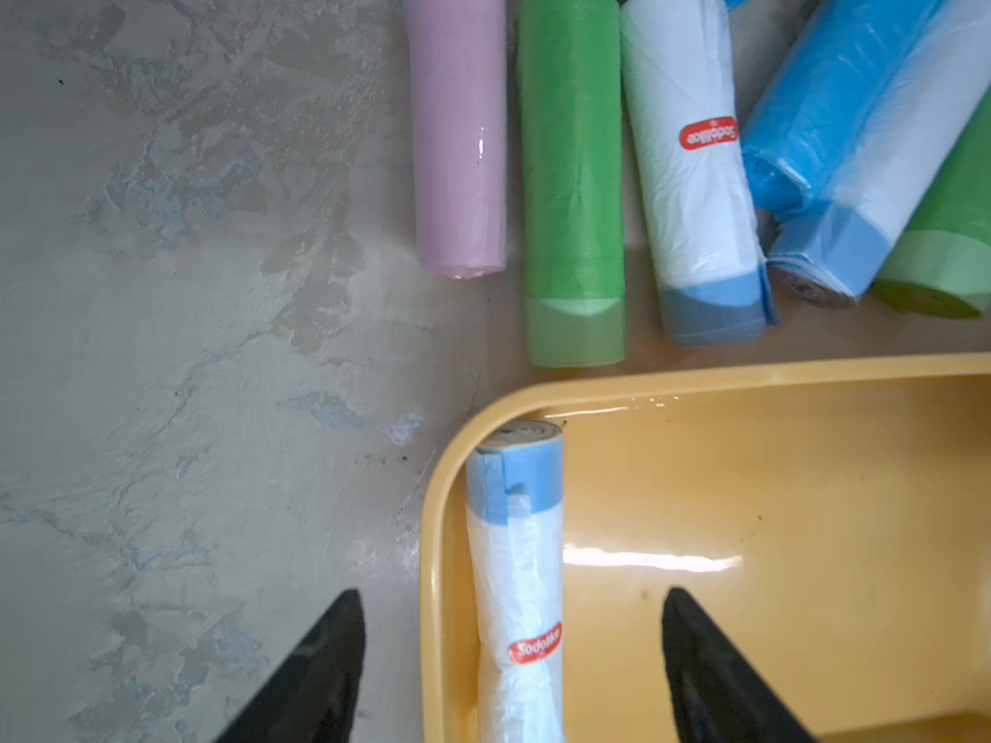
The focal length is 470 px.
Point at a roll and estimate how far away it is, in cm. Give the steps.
Location: (517, 552)
Endpoints: (477, 597), (563, 596)
Size in pixels = sqrt((563 - 477)**2 + (597 - 596)**2) = 86 px
True size ~ 3.9 cm
Depth = focal length * true size / size in pixels = 470 * 3.9 / 86 = 21.3 cm
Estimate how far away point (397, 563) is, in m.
0.245
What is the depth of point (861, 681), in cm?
27.4
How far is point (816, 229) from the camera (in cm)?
21.3
